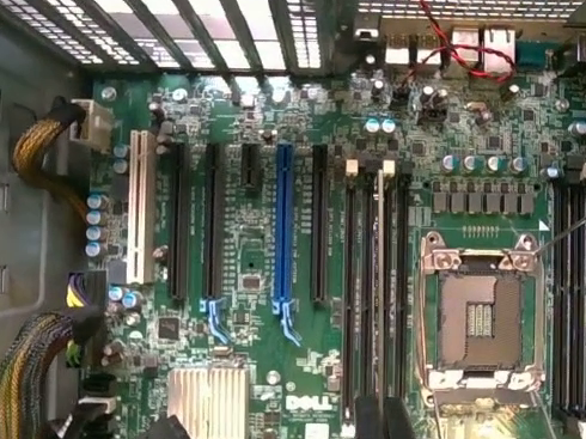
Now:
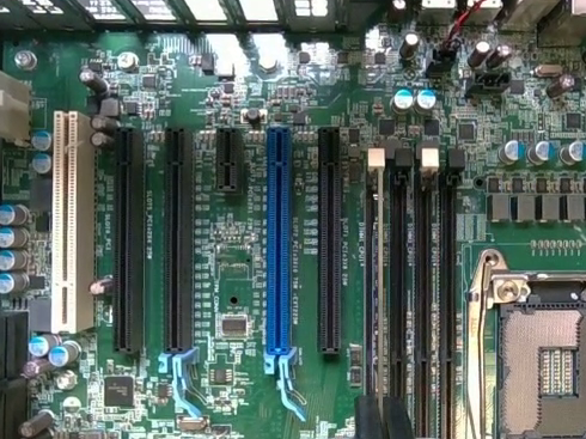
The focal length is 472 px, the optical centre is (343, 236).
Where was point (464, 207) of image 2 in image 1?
[415, 202]
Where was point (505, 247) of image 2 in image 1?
[443, 230]
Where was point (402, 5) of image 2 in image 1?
[372, 60]
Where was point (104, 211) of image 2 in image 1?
[161, 200]
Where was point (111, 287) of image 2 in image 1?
[167, 253]
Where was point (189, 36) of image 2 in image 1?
[223, 78]
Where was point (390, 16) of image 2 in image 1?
[364, 66]
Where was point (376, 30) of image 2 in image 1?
[354, 76]
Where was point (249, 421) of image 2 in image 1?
[260, 351]
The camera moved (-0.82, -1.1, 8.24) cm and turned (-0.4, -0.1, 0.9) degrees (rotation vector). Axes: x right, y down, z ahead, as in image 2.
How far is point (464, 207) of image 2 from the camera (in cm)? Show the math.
Match in image 1: (415, 202)
Lens distortion: small
Without the rotation = (415, 202) rotated by (0.4, 0.1, -0.9) degrees = (415, 198)
Disparity in x = 415 - 464 = -49 px
Pixels from centre = 415 - 343 = 72 px
Depth = (focal length * move right - pixels from centre * move ahead) / disparity = (472 * (-0.82) - 72 * 8.24) / (-49) = (-387.04 - 593.28) / (-49) = -980.32 / (-49) = 20.0 cm
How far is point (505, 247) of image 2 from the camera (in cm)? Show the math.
Match in image 1: (443, 230)
Lens distortion: small
Without the rotation = (443, 230) rotated by (0.4, 0.1, -0.9) degrees = (444, 225)
Disparity in x = 444 - 505 = -61 px
Pixels from centre = 444 - 343 = 101 px
Depth = (focal length * move right - pixels from centre * move ahead) / disparity = (472 * (-0.82) - 101 * 8.24) / (-61) = (-387.04 - 832.24) / (-61) = -1219.28 / (-61) = 20.0 cm
